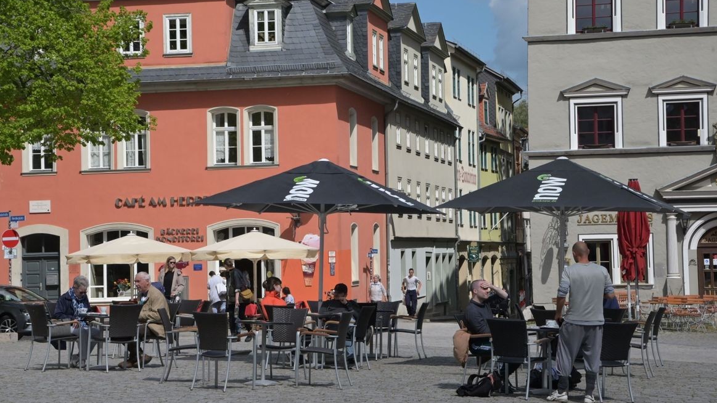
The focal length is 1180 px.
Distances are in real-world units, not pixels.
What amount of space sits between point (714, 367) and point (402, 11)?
3078cm

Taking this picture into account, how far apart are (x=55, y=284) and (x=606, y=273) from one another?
27.4m

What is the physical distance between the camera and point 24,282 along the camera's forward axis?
37421 mm

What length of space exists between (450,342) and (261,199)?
9006 mm

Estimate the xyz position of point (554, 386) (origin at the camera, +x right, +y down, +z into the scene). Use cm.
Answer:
(235, 222, 1422)

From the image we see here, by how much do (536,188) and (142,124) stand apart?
14.2 m

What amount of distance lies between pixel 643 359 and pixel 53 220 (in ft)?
83.5

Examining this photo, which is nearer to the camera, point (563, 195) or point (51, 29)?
point (563, 195)

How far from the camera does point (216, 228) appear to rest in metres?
35.9

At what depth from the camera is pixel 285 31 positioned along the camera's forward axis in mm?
37033

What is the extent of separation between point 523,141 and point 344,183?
198 ft

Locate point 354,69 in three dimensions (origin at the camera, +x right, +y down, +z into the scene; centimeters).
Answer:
(-14, -427, 3822)

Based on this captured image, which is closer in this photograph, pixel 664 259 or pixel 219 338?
pixel 219 338

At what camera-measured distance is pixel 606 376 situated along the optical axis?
53.6ft

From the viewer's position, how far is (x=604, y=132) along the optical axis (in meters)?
35.4

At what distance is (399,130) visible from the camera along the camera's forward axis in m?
44.3

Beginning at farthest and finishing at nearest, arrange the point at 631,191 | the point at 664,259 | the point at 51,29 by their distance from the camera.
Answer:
the point at 664,259 → the point at 51,29 → the point at 631,191

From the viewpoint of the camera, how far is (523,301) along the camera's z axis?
163 feet

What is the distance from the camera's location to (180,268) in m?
35.9

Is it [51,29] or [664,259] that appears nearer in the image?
[51,29]

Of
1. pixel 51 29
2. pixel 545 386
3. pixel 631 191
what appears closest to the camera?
pixel 545 386

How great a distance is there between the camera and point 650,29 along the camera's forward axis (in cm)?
3499

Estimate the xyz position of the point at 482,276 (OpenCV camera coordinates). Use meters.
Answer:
(6.28, 3.82, 59.96)
